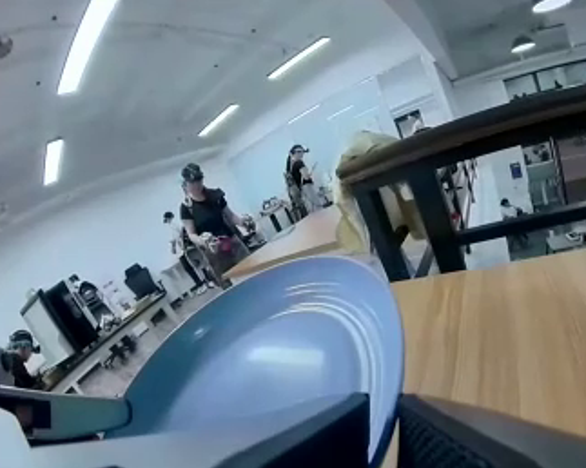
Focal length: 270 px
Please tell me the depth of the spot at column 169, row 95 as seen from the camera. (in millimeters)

around 5021 mm

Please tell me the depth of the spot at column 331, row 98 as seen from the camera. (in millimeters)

around 4963 mm

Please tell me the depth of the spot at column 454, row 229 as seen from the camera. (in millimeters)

around 519 mm

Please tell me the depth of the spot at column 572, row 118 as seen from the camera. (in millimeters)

around 288 mm

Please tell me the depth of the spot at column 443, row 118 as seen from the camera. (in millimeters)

around 4009 mm

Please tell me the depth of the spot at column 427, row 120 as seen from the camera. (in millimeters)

around 4235 mm

